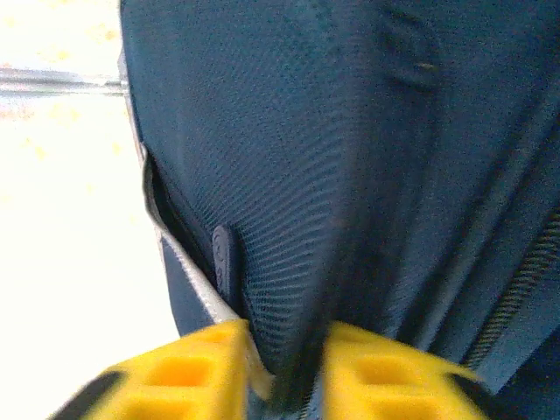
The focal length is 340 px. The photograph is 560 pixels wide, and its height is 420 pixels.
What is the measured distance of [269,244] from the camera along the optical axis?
88mm

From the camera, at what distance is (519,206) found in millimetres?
88

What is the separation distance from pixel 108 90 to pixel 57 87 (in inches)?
3.22

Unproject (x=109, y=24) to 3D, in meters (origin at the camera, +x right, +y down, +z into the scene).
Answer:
(-0.258, -0.272, 0.503)

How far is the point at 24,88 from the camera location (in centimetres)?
57.7

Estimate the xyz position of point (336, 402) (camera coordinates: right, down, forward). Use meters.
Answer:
(0.010, 0.038, 0.065)

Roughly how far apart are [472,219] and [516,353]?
0.181 ft

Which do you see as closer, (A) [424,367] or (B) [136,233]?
(A) [424,367]

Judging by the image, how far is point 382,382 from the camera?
0.236ft

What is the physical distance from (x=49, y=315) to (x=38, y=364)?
0.248 ft

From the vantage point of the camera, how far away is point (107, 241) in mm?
628

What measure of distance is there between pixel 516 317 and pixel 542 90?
2.60 inches

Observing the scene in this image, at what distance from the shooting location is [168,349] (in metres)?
0.072

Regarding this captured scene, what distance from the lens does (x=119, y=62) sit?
1.972 feet

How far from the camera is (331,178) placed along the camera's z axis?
0.235 ft

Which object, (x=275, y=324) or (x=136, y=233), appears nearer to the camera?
(x=275, y=324)

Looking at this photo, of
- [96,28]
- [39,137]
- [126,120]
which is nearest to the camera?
[96,28]
